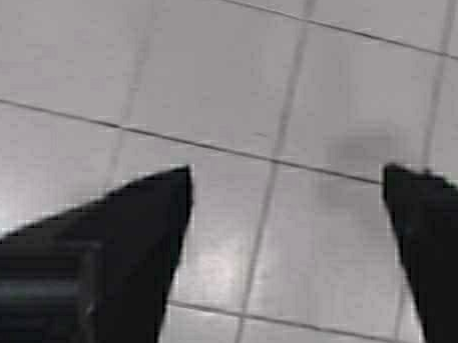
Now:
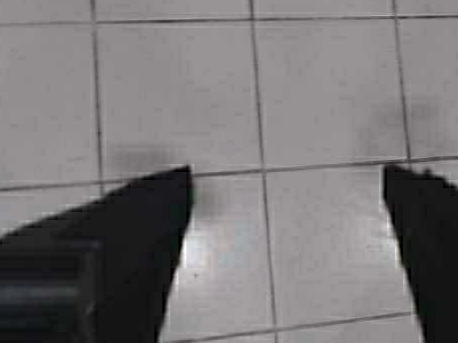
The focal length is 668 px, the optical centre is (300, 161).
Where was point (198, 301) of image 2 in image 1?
[342, 286]
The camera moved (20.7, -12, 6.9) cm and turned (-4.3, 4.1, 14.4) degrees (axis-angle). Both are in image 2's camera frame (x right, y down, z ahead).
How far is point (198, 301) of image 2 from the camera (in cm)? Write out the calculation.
Match in image 1: (342, 286)
Lens distortion: small
With the camera's turn undone = (342, 286) rotated by (4.3, -4.1, -14.4) degrees = (318, 227)
Disparity in x = 318 - 198 = 120 px
Pixels from centre = 318 - 300 = 18 px
Depth = (focal length * move right - pixels from centre * move ahead) / disparity = (668 * 20.7 - 18 * 6.9) / 120 = (13827.6 - 124.2) / 120 = 13703.4 / 120 = 114.2 cm
